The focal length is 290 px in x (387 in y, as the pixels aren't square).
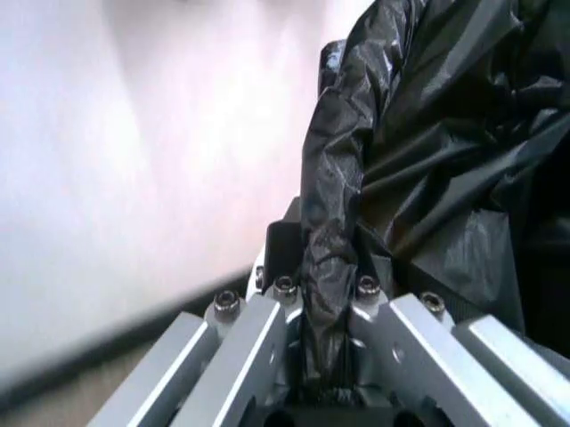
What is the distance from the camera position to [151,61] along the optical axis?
1.096ft

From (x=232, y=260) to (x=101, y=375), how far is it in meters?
0.243

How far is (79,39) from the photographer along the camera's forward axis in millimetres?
296

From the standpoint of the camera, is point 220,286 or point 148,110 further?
point 220,286

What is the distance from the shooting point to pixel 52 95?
11.93 inches

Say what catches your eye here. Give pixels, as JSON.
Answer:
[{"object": "garbage bag", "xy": [326, 234]}]

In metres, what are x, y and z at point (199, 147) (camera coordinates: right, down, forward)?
(-0.117, -0.071, 0.400)

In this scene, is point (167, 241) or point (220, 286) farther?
point (220, 286)

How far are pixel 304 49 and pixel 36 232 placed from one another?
39.0 cm

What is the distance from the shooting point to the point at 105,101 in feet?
1.075

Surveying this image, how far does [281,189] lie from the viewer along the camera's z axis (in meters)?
0.496

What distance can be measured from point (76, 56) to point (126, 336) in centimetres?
31.7

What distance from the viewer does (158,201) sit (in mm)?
403

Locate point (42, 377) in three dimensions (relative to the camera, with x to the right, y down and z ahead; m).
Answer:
(-0.353, 0.178, 0.417)

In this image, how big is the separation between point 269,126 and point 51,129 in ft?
0.877

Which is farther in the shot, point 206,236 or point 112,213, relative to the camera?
point 206,236

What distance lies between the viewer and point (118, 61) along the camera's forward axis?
31.9cm

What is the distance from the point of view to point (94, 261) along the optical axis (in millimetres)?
393
